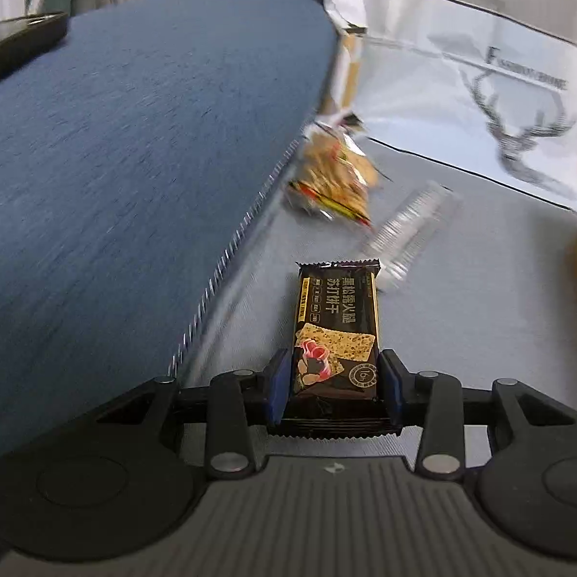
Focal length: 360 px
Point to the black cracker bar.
(337, 329)

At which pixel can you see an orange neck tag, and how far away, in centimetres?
I can't find the orange neck tag in this picture.

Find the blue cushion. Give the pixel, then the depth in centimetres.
(129, 179), 9 cm

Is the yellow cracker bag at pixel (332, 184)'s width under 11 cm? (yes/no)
Yes.

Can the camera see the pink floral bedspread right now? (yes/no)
No.

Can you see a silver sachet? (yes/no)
Yes.

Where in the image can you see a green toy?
I can't answer that: there isn't a green toy in the photo.

